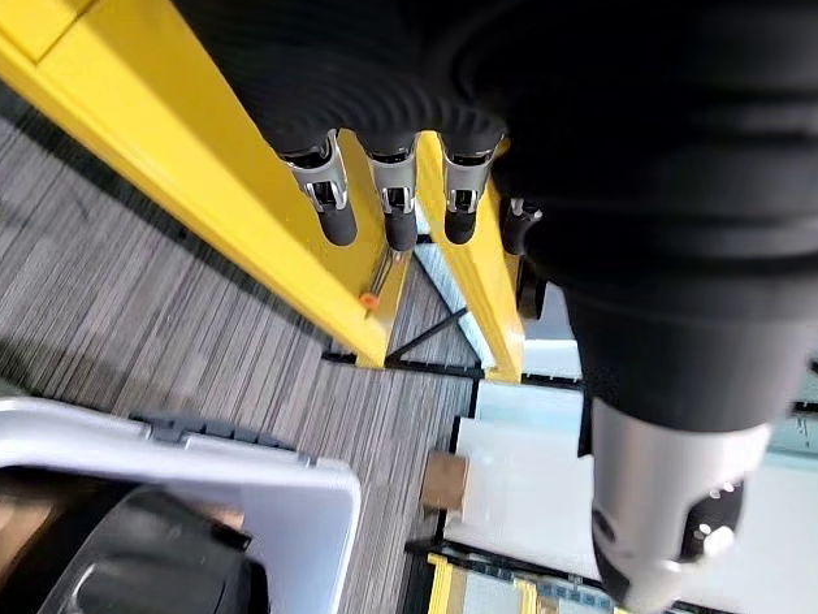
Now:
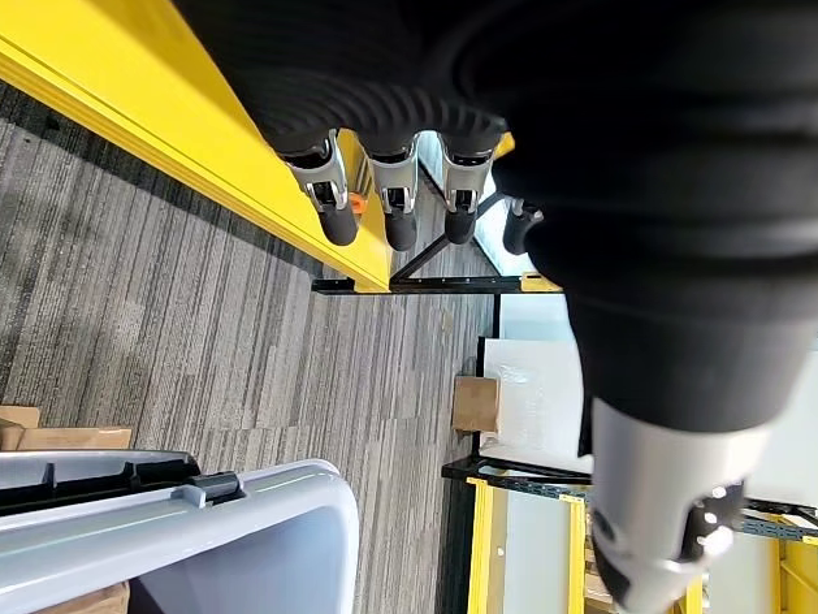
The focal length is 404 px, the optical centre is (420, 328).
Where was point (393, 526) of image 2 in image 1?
[354, 588]
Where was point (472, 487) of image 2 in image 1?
[432, 567]
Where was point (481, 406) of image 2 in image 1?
[450, 483]
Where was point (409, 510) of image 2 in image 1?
[369, 579]
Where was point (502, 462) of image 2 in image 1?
[464, 547]
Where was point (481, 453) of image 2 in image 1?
[445, 534]
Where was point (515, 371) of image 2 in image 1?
[485, 451]
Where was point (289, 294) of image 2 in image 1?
[304, 361]
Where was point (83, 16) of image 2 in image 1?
[240, 192]
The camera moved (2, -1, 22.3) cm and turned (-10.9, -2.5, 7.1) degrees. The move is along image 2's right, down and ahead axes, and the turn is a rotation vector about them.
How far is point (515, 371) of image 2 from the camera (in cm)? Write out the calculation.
In image 1: (485, 451)
Lens distortion: small
Corrected for the turn = (485, 451) rotated by (10.9, 2.5, -7.1) degrees = (510, 362)
Shift in y = 362 − 371 = -9 px, too small to triangulate
Depth ≈ 180.0 cm
